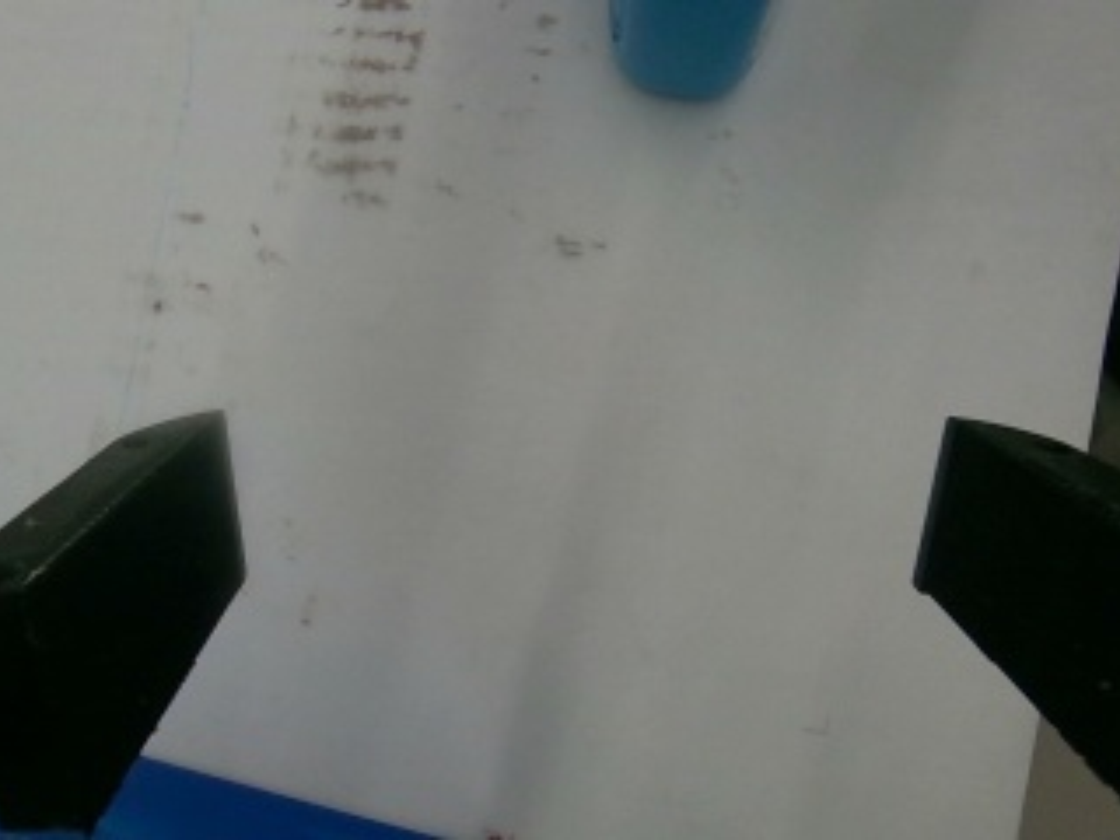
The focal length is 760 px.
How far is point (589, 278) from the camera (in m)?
0.240
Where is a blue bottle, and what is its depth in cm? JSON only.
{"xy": [684, 40], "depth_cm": 20.7}
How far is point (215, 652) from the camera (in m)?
0.244
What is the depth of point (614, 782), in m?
0.230
